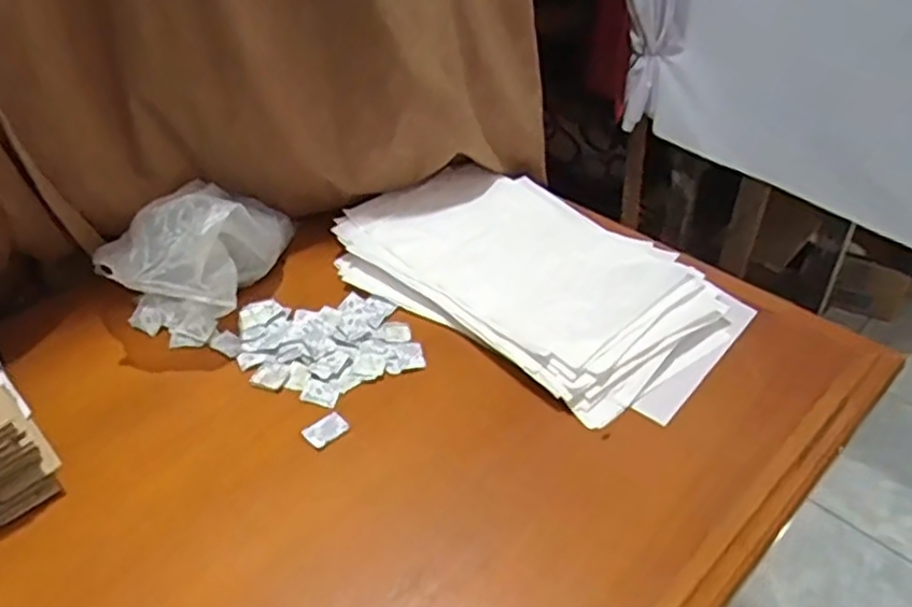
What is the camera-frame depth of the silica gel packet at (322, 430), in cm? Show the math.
Edge pixels: (307, 442), (343, 417)
Real span parallel to the image plane ≈ 4.4 cm
Apparent span = √((343 − 307)² + (442 − 417)²) = 44 px
Focal length ≈ 750 px
Distance = focal length × real span ÷ apparent span = 750 × 4.4 ÷ 44 = 75.0 cm
